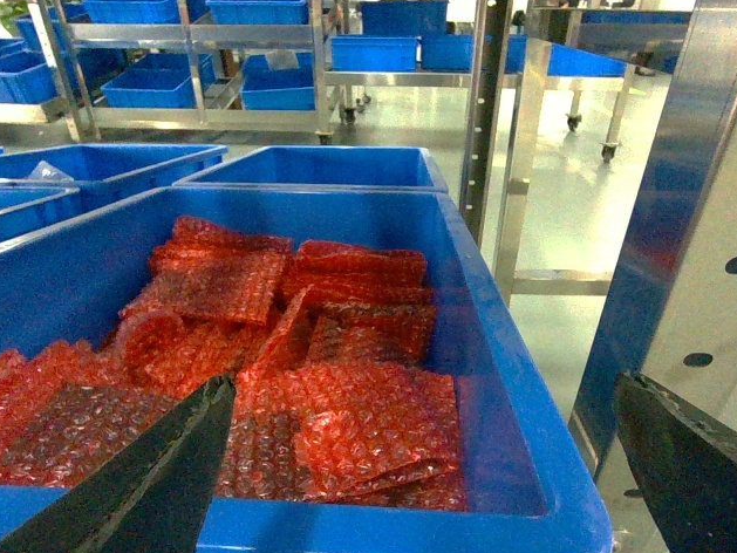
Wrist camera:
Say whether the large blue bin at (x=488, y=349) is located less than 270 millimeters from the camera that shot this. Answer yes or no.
Yes.
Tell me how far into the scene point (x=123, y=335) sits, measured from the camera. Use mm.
348 millimeters.
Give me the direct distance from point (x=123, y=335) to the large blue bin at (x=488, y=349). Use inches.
10.7 inches.
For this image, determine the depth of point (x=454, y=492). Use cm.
22.7 centimeters.
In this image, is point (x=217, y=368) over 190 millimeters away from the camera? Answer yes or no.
Yes.
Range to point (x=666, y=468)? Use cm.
8.3 centimeters.
